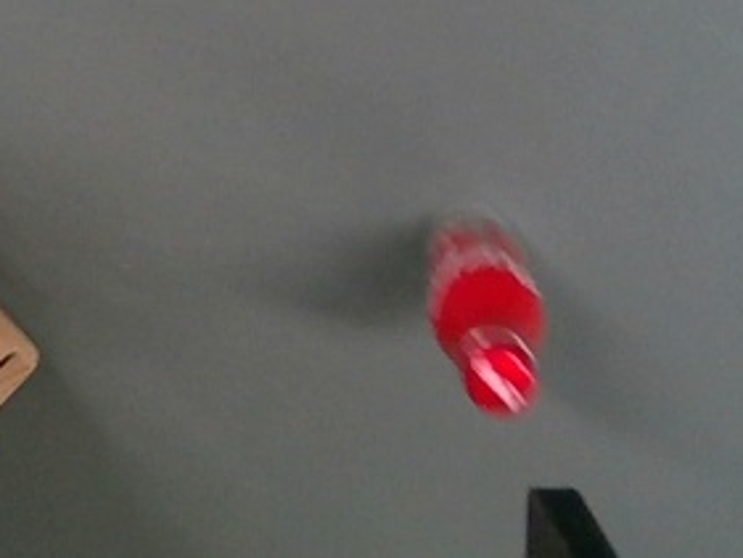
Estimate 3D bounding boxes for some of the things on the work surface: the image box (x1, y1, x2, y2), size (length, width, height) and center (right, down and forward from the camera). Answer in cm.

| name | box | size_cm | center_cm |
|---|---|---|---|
| red bottle | [428, 219, 547, 415] | [4.7, 4.5, 16.7] | [5.4, 0.6, 51.0] |

